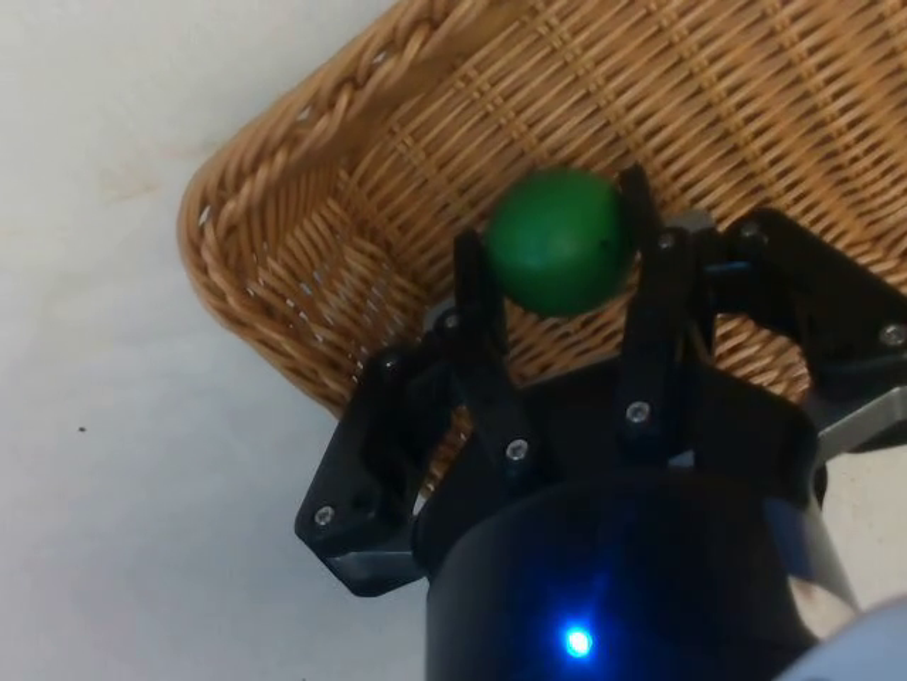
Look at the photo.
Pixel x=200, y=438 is 0.0 inches above the tabletop.
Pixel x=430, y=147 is 0.6 inches above the tabletop.
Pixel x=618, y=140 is 0.6 inches above the tabletop.
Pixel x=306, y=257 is 1.5 inches above the tabletop.
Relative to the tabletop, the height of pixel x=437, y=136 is 0.6 inches.
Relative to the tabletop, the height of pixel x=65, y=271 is 0.0 inches.
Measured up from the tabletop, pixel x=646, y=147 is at 0.6 inches.
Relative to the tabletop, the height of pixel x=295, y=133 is 2.5 inches.
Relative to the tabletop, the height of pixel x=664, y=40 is 0.6 inches.
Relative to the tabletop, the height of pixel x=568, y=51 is 0.6 inches.
